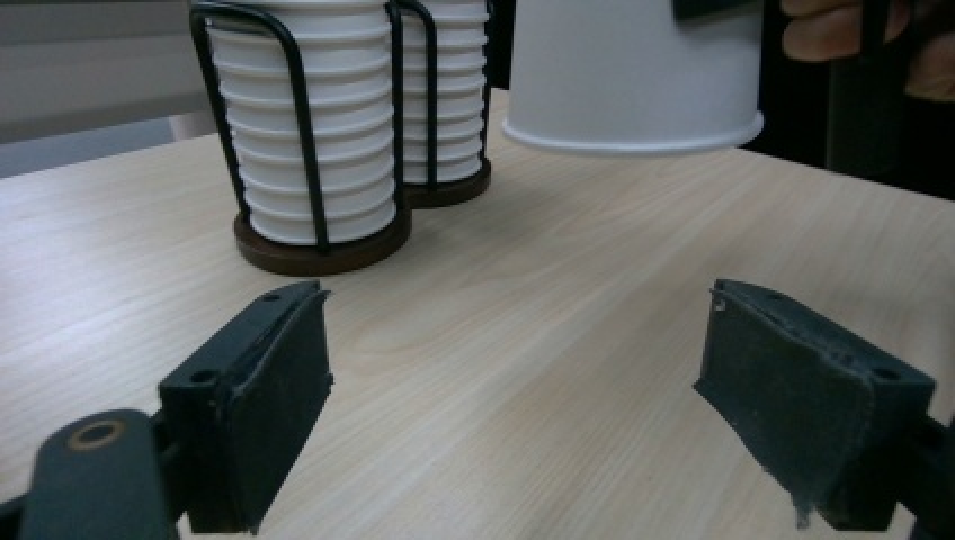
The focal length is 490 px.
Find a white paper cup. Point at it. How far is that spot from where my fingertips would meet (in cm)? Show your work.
Where the fingertips would meet: at (519, 303), depth ~ 11.4 cm
White paper cup: at (634, 84), depth ~ 13.2 cm
Ahead = object depth - fingertip depth = 13.2 - 11.4 = 1.8 cm
Right of the fingertips ~ 3.3 cm
Down from the fingertips ~ -5.8 cm
Distance = sqrt(ahead**2 + right**2 + down**2) = sqrt(1.8**2 + 3.3**2 + (-5.8)**2) = 6.9 cm
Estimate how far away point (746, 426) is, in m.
0.086
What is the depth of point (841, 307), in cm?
26.6
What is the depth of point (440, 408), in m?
0.197
